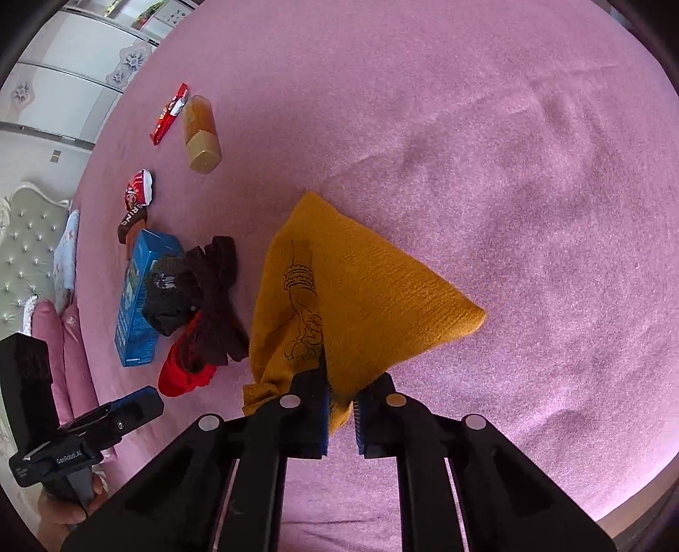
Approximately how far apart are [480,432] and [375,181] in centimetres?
14.1

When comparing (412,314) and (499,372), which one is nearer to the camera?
(412,314)

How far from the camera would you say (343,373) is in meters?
0.092

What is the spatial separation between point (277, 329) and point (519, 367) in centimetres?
13.2

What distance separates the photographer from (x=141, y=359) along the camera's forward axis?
26.0cm

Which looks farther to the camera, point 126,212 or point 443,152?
point 126,212

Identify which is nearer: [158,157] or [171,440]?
[171,440]

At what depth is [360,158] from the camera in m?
0.153

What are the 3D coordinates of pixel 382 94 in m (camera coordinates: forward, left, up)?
(0.146, -0.031, 0.134)

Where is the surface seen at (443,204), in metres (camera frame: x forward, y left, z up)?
(0.131, -0.058, 0.044)

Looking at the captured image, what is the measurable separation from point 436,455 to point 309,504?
0.602 feet

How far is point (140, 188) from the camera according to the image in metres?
0.277

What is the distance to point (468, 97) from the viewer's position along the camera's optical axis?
0.392 ft

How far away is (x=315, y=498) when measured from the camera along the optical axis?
16.0 centimetres

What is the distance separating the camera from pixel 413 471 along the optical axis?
0.166ft

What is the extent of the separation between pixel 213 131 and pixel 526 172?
0.956ft

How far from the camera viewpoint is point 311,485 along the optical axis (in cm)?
16.2
